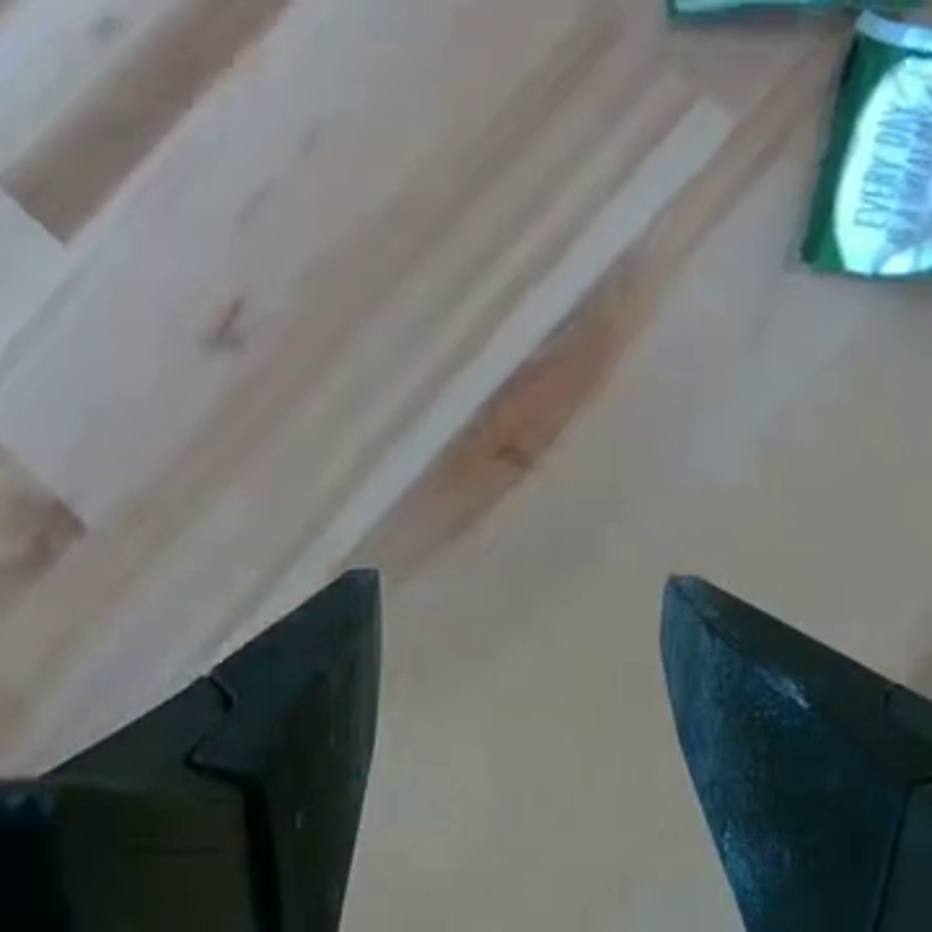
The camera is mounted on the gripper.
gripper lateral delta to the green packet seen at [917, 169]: right by 8.3 cm
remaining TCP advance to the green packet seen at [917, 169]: 8.3 cm
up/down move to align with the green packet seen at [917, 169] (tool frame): up by 5.6 cm
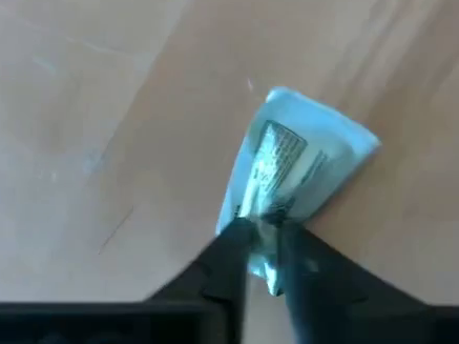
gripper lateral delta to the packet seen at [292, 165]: right by 0.5 cm
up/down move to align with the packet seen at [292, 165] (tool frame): up by 2.6 cm
